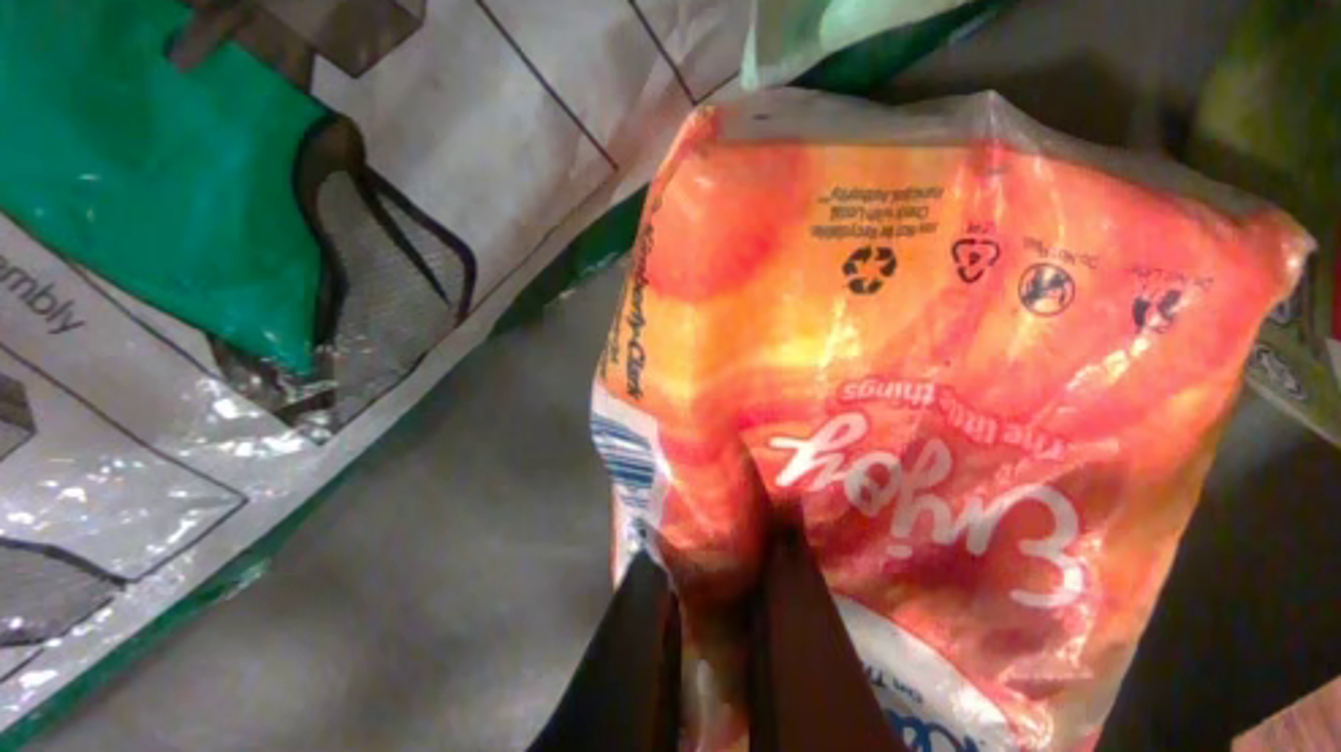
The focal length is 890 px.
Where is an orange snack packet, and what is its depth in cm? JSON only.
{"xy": [951, 297], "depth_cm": 7.6}
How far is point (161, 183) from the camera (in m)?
0.068
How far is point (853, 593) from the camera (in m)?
0.088
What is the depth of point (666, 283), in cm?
7.3
